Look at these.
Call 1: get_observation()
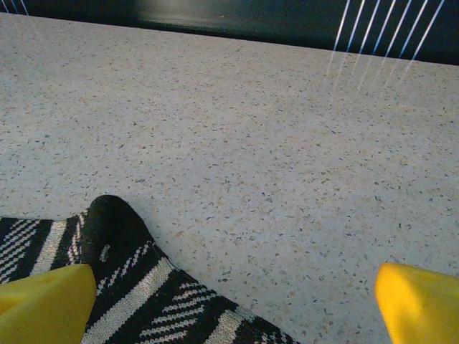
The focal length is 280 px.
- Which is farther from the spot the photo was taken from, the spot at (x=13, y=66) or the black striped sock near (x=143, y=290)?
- the spot at (x=13, y=66)
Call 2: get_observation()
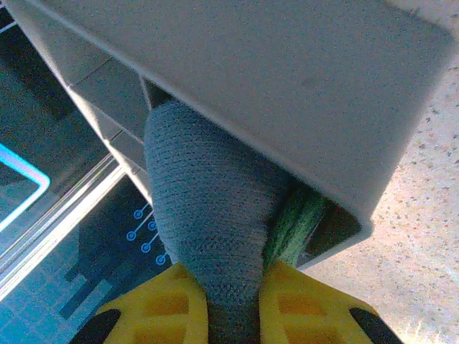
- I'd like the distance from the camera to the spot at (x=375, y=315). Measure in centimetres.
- 6.0 cm
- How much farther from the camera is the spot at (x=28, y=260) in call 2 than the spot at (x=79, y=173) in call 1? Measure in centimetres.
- 26.3 cm
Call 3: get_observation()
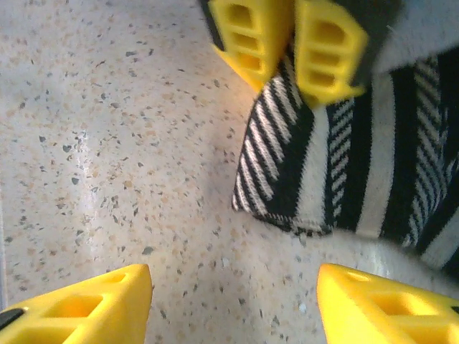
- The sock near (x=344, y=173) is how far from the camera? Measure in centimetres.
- 12.5 cm
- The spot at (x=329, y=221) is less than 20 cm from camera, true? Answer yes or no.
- yes
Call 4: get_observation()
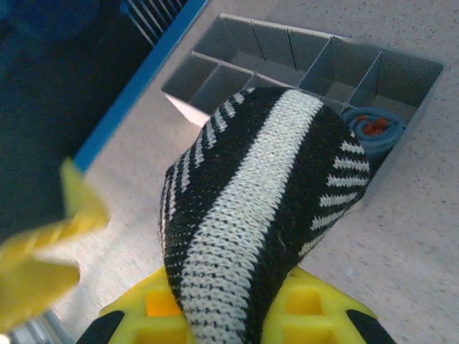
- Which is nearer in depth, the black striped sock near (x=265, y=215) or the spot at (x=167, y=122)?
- the black striped sock near (x=265, y=215)
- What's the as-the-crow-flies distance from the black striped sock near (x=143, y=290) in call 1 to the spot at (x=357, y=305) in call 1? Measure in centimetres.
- 12.3 cm
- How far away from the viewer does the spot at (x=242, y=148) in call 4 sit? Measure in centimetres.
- 7.6 cm
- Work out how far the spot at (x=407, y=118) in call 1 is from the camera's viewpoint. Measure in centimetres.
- 29.0 cm
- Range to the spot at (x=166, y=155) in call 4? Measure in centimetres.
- 46.3 cm
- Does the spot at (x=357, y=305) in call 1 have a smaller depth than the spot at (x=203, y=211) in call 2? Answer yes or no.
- no
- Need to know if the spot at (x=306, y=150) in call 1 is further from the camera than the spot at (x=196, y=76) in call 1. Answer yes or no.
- no
